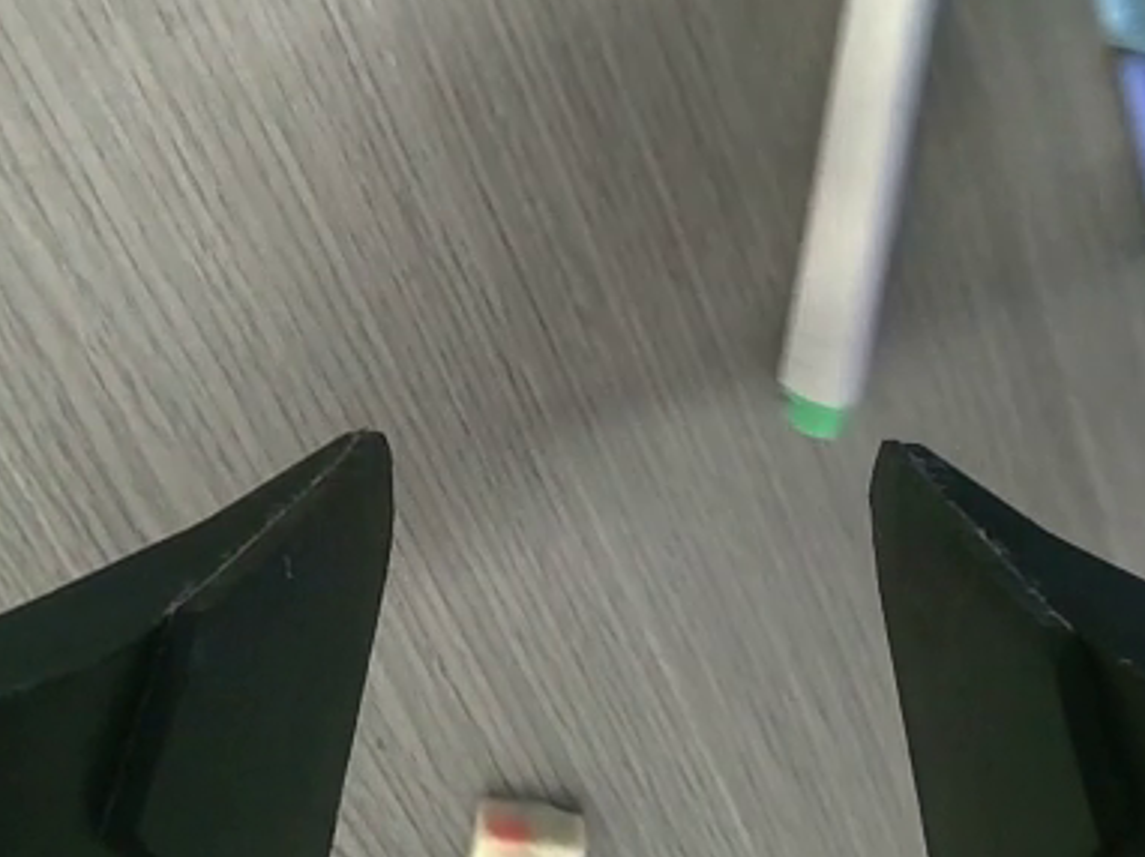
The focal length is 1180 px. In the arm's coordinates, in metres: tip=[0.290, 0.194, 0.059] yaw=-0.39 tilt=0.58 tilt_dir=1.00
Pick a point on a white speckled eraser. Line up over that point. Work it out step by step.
White speckled eraser: pixel (529, 846)
Going straight down, the gripper lands at: (598, 354)
Error right in the image ≈ -0.014 m
Error up in the image ≈ -0.091 m
Image right, in the arm's axes = (cos(yaw), sin(yaw)) = (cos(-0.39), sin(-0.39)) = (0.925, -0.380)
Image up, in the arm's axes = (-sin(yaw), cos(yaw)) = (0.380, 0.925)
Move = error right × image right + error up × image up = -0.014 × (0.925, -0.380) + (-0.091) × (0.380, 0.925) = (-0.048, -0.079) m
Goal = tip + move = (0.290, 0.194) + (-0.048, -0.079) = (0.242, 0.115) m
Distance to move = √((-0.048)² + (-0.079)²) = 0.092 m
Lined up to begin with (within 0.02 m)? 0.092 ≥ 0.02, so no
